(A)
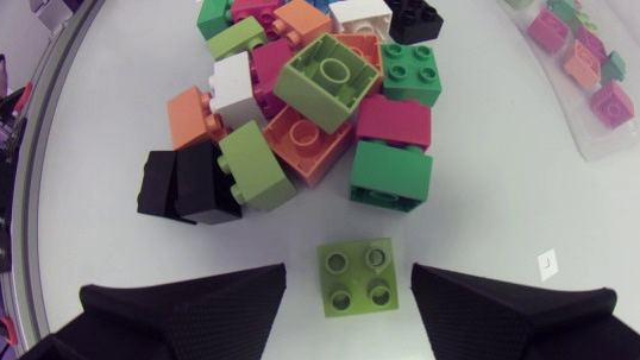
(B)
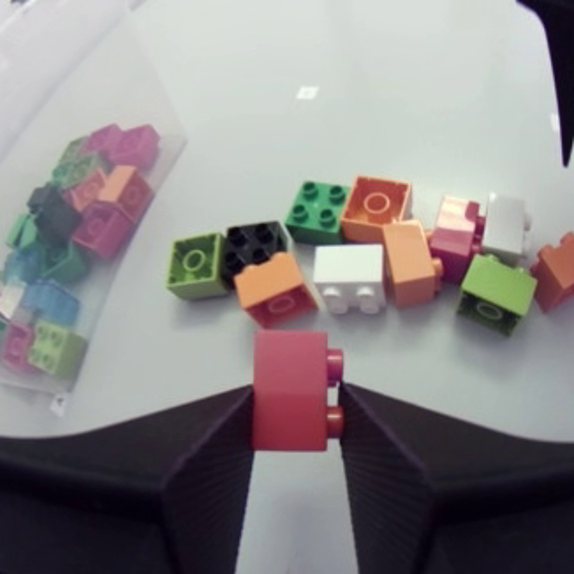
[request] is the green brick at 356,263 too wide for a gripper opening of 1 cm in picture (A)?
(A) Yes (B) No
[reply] A
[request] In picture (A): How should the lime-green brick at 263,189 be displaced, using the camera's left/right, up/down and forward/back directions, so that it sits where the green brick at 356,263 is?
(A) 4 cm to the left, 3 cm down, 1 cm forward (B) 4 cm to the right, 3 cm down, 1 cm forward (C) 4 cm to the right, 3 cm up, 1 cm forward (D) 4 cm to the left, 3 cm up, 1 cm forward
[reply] B
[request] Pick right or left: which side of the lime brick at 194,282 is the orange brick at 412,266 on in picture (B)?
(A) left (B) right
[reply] B
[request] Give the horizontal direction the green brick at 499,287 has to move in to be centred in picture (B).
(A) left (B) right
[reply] A
